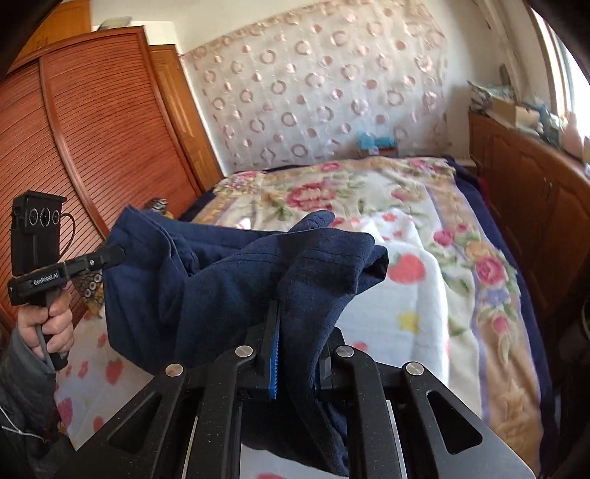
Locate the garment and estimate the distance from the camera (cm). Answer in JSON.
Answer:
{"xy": [229, 280], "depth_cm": 14.0}

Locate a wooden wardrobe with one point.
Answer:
(85, 125)

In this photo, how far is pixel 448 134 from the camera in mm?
1354

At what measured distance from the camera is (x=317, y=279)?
0.364 feet

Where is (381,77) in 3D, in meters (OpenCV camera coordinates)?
(0.624, -1.237, 1.194)

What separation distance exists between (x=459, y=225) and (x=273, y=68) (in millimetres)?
1557

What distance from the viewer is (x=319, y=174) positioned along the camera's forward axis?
4.083ft

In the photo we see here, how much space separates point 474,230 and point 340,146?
1.27m

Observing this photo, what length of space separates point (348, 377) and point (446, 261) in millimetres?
676

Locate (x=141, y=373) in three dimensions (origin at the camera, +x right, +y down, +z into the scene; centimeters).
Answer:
(-23.3, 18.9, 25.4)

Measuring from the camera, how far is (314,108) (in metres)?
1.46

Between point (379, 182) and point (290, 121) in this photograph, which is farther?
point (290, 121)

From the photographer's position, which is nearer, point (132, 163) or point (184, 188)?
point (132, 163)

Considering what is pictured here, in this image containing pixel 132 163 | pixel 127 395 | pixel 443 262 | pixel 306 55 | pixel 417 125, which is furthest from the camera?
pixel 417 125

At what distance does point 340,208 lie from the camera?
0.92m

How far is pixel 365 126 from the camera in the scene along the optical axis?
1486 mm

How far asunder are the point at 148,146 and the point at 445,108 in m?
2.09

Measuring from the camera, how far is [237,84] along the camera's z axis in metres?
1.37

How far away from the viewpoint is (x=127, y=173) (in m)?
0.92
